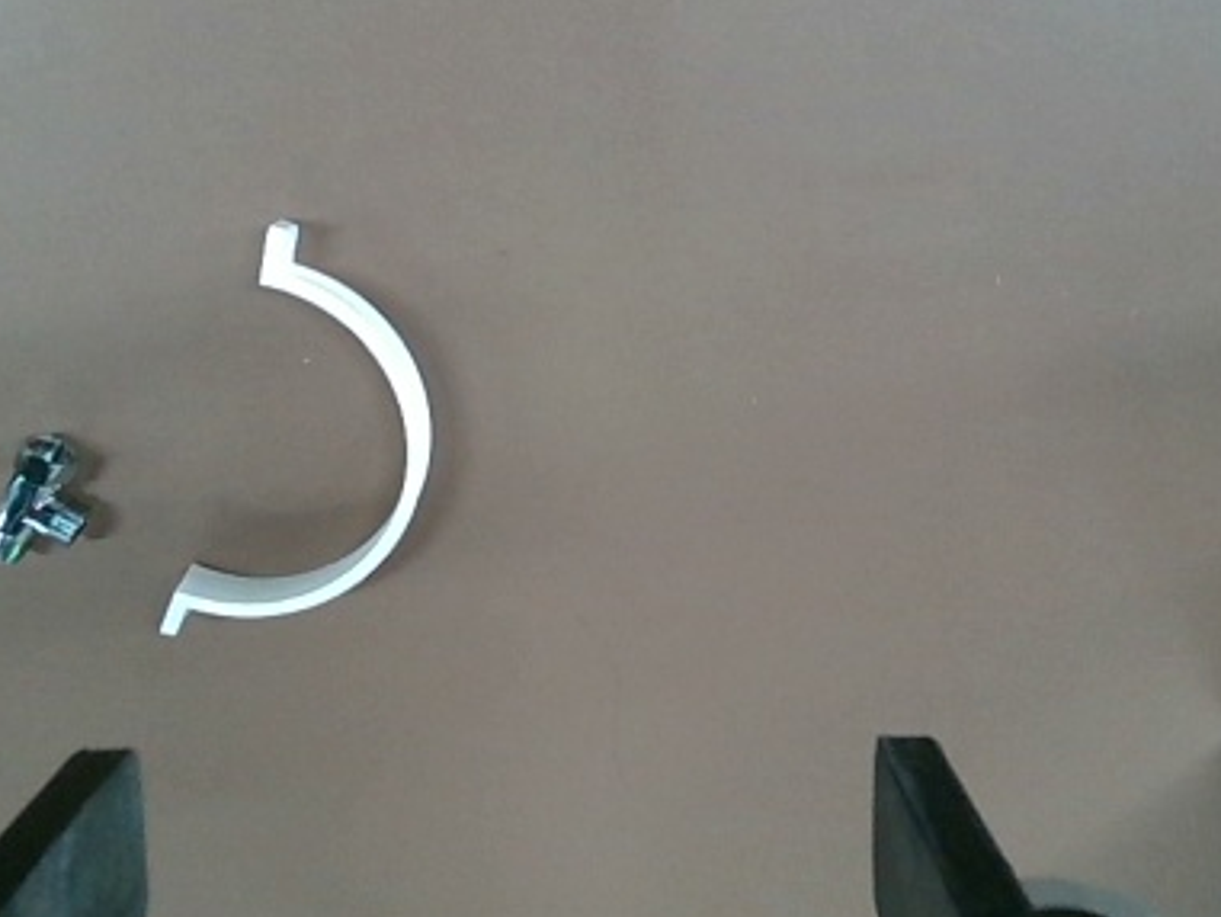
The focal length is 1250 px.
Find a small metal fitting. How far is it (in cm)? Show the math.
Location: (40, 514)
Endpoints: (9, 491), (87, 520)
Size in pixels = √((87 − 9)² + (520 − 491)²) = 83 px
Physical size ≈ 3.6 cm
Depth = focal length × physical size / size in pixels = 1250 × 3.6 / 83 = 54.2 cm
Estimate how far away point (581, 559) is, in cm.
56.9
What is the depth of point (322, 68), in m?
0.53
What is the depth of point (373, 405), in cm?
55.5
